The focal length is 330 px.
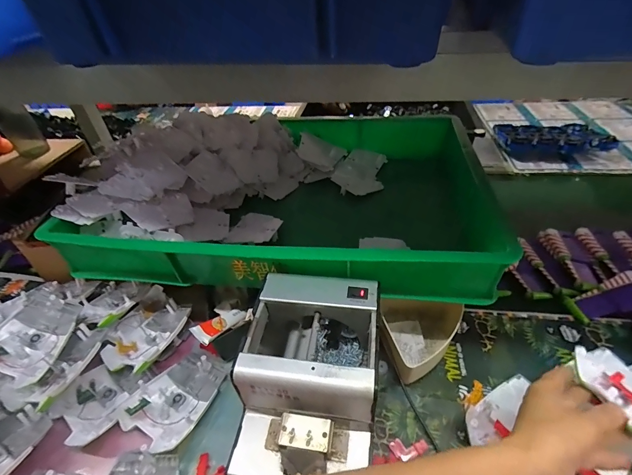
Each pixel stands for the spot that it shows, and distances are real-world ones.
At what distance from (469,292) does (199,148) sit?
0.441 metres

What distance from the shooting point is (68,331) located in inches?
17.21

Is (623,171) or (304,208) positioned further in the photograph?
(623,171)

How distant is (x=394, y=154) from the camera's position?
610 millimetres

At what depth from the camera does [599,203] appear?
140.0cm

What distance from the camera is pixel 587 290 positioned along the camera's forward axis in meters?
0.478

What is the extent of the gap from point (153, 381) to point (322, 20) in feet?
1.444

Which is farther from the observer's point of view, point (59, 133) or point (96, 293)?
point (59, 133)

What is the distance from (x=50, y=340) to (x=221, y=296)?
22.2 centimetres

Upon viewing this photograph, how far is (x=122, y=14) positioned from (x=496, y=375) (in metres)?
0.511

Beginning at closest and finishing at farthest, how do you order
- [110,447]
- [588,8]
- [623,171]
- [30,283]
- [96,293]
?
[588,8] → [110,447] → [96,293] → [30,283] → [623,171]

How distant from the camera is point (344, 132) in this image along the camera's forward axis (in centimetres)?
61.7

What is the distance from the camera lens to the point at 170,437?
0.372 meters

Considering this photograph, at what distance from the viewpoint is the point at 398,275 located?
38.2cm

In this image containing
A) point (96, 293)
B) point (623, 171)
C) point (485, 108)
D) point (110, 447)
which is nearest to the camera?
point (110, 447)

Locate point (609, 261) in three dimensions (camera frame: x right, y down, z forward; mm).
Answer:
(454, 37, 513)

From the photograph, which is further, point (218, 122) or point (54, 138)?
point (54, 138)

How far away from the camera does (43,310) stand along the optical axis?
436mm

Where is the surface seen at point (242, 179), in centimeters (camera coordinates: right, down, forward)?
(-11.6, -9.1, 52.6)

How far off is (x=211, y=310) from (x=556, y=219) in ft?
2.536

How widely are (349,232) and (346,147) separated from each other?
0.165 meters

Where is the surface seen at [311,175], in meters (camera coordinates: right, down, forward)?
(-0.007, -0.110, 0.592)

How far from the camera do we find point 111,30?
0.215 m
